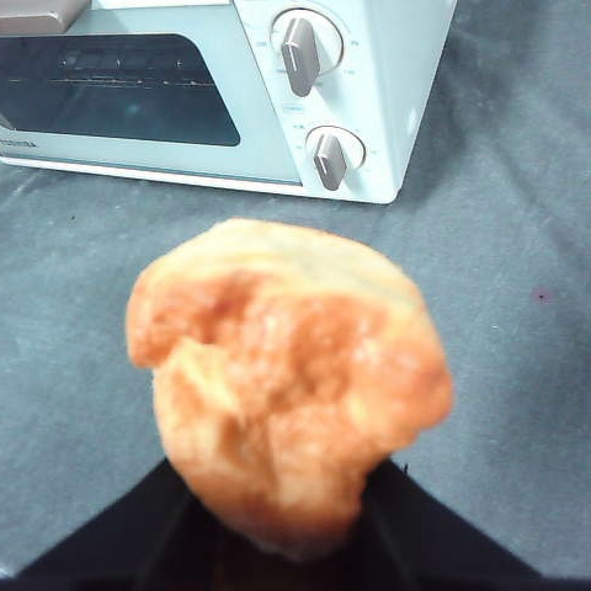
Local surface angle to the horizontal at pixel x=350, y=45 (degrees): 90
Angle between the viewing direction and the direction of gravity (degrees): 31
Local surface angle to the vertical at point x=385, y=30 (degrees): 0
